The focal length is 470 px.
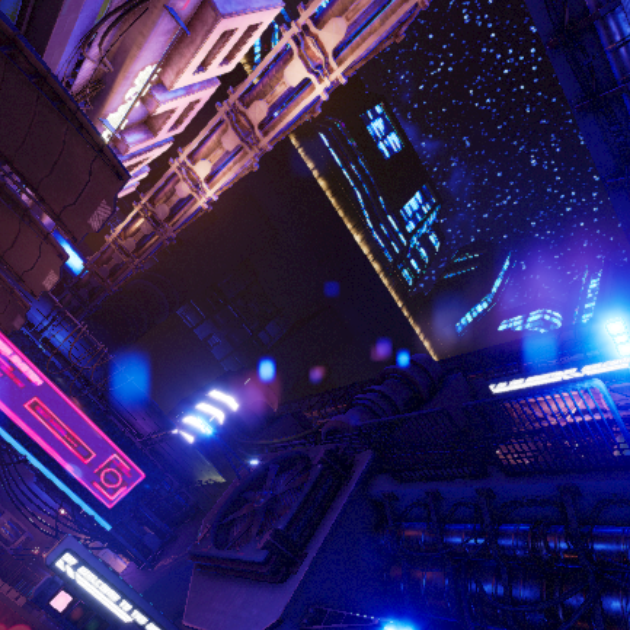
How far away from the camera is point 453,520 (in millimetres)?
11980

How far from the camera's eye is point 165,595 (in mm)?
26371

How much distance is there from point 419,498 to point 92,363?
21.1 m

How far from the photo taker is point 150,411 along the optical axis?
26448 mm

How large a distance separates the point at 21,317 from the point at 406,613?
18206mm

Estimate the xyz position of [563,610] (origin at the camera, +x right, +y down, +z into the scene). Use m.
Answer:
(5.40, 6.42, 9.12)

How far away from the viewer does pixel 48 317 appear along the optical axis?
25973 mm

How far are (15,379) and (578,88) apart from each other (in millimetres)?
28309

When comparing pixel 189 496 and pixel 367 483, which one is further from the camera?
pixel 189 496

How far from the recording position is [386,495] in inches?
496

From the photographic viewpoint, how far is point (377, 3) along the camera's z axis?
59.1 ft

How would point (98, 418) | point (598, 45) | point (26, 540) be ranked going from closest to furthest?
point (598, 45)
point (98, 418)
point (26, 540)

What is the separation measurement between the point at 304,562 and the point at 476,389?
1911 centimetres

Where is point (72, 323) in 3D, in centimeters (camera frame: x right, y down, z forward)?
(-1199, 63, 2408)

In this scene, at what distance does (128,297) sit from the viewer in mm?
70014

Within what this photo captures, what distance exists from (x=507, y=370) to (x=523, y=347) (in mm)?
2985

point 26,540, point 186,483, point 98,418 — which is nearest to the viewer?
point 98,418

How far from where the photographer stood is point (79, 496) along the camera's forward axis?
26618 millimetres

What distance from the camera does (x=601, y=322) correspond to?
137 ft

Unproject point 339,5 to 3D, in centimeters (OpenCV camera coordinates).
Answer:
(100, -1121, 1844)

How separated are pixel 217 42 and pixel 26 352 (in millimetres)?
19555

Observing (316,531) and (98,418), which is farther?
(98,418)
